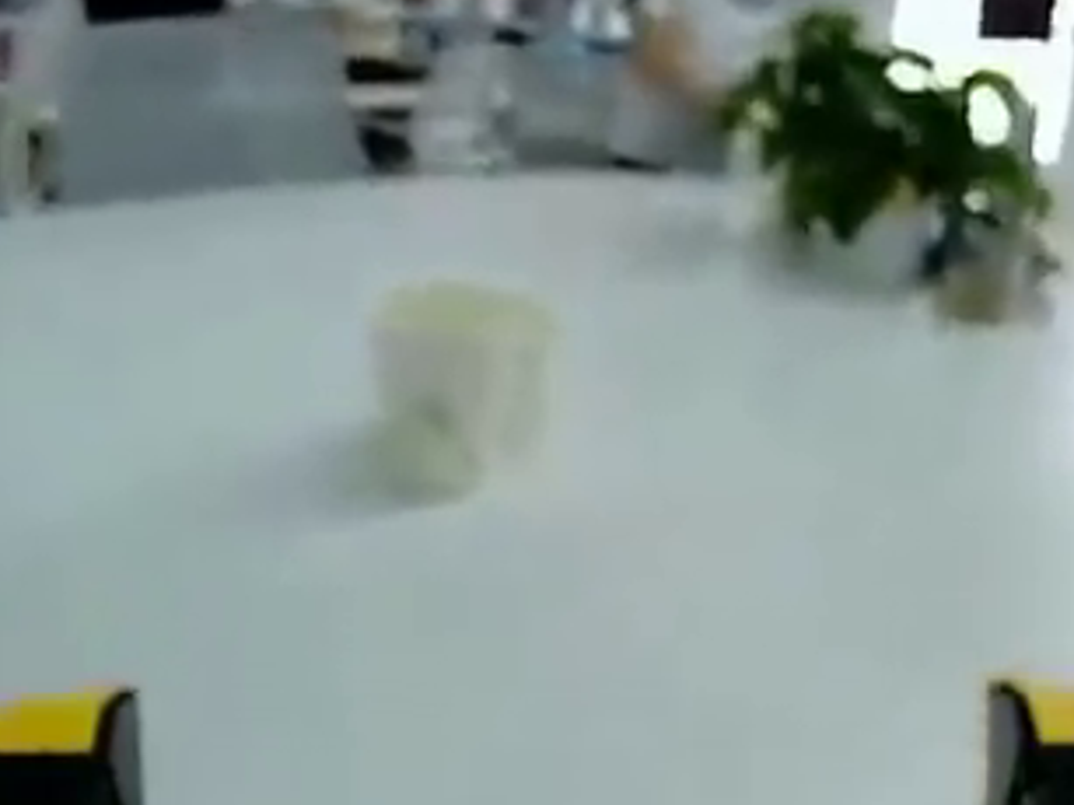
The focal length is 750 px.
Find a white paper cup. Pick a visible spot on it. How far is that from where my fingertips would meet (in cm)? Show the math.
Where the fingertips would meet: at (531, 666), depth ≈ 12.4 cm
White paper cup: at (463, 348), depth ≈ 30.2 cm
Ahead = object depth − fingertip depth = 30.2 − 12.4 = 17.8 cm
Right of the fingertips ≈ -3.1 cm
Down from the fingertips ≈ -6.3 cm
Distance = √(ahead² + right² + down²) = √(17.8² + (-3.1)² + (-6.3)²) = 19.1 cm
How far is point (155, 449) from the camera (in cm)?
34.4
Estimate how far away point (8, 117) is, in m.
1.375
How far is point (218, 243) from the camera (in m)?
0.705
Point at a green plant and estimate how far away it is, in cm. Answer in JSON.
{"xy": [855, 138], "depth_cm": 68.5}
